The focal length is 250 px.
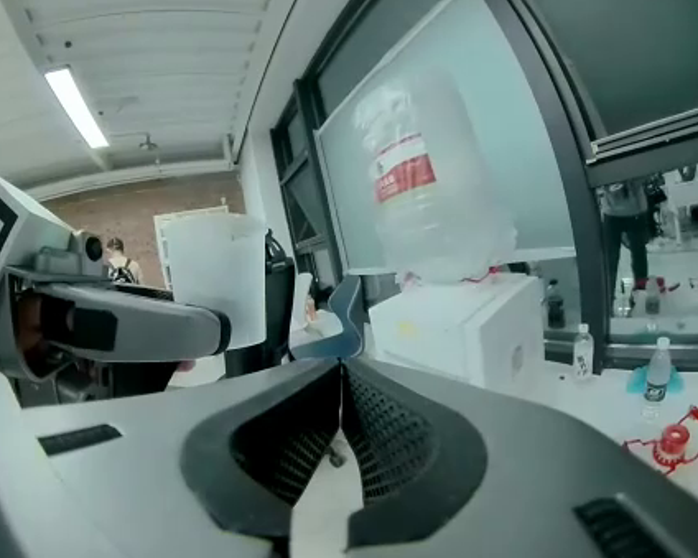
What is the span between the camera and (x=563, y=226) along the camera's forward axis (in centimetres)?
73.3

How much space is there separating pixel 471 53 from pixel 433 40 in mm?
247

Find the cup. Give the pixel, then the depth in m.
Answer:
[214, 283], 0.129 m

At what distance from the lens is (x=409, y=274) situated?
1.823 feet

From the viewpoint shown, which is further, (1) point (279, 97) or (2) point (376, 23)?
(1) point (279, 97)

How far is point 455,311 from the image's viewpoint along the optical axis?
0.411 metres

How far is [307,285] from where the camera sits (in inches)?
71.14

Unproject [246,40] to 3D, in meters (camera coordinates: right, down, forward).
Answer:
(-0.919, -2.049, 1.461)

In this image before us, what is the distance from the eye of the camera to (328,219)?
6.827 feet

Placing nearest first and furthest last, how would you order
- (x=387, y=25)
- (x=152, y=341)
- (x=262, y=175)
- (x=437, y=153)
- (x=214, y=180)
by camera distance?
(x=152, y=341), (x=437, y=153), (x=387, y=25), (x=262, y=175), (x=214, y=180)

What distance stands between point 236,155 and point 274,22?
2.432 m

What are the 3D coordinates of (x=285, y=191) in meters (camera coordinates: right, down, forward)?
(-0.788, -1.064, 2.859)

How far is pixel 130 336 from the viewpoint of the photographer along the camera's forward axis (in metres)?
0.094

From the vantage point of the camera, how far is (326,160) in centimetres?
198.3

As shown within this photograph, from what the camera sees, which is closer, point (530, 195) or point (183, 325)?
point (183, 325)

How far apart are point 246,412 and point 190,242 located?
0.099 meters

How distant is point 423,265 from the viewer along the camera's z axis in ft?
1.665

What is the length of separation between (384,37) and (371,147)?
55.62 inches
